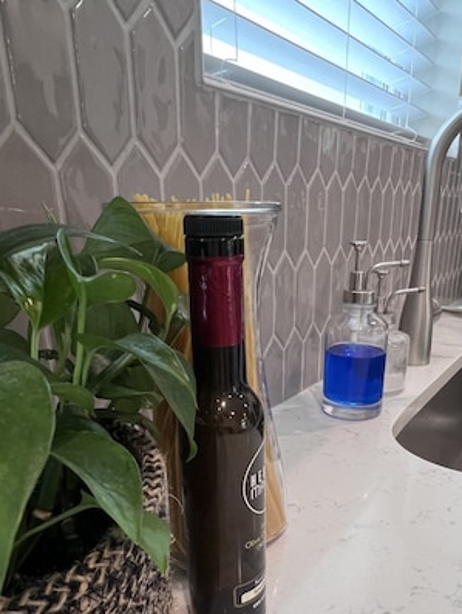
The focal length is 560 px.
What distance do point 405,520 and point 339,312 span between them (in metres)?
0.47

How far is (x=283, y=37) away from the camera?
898 millimetres

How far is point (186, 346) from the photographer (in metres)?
0.40

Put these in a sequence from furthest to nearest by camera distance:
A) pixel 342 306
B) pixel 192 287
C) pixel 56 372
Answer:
pixel 342 306
pixel 192 287
pixel 56 372

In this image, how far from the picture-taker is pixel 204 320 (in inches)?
12.5

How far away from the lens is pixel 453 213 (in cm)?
145

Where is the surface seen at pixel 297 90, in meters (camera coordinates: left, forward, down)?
(-0.10, 0.89, -0.30)

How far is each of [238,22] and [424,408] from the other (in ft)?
1.95

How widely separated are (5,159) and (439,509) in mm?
482

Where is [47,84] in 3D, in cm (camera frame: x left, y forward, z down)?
(13, 47, -16)

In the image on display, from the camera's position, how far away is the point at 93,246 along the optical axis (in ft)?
0.85

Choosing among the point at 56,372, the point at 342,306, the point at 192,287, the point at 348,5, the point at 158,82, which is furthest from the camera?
the point at 348,5

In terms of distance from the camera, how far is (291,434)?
0.71 m

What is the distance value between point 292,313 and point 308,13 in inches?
19.0

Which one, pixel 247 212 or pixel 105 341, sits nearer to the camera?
pixel 105 341

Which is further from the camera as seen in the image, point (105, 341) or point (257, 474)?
point (257, 474)

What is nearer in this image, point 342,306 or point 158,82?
point 158,82

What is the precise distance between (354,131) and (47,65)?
59cm

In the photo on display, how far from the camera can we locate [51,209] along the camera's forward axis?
48cm

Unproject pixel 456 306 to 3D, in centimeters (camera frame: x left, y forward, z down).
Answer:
(-59, 143, 1)

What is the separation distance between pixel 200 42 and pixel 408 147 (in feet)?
2.15

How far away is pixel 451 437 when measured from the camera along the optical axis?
1.00 metres

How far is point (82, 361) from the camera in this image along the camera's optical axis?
9.1 inches
